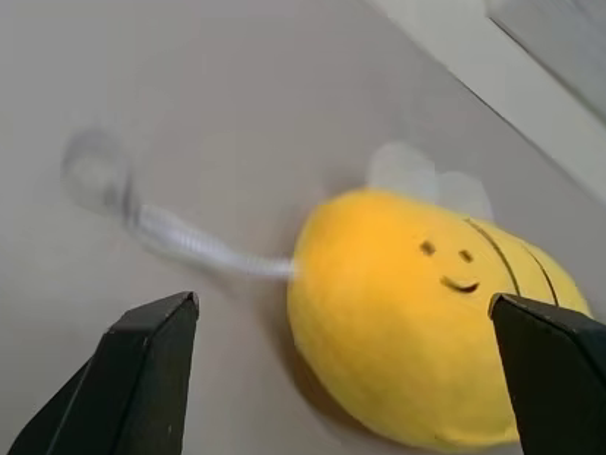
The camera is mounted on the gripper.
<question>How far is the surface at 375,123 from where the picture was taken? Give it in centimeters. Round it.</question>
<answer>Somewhere near 23 cm.</answer>
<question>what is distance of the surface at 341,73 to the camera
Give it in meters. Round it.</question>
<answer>Approximately 0.23 m.</answer>
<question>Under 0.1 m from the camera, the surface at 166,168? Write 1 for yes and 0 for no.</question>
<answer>0</answer>
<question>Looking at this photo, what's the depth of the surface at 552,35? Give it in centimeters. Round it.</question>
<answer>Around 32 cm.</answer>
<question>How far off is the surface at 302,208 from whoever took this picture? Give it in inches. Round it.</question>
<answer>That's 7 in.</answer>
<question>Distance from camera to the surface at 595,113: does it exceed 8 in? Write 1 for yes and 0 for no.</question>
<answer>1</answer>
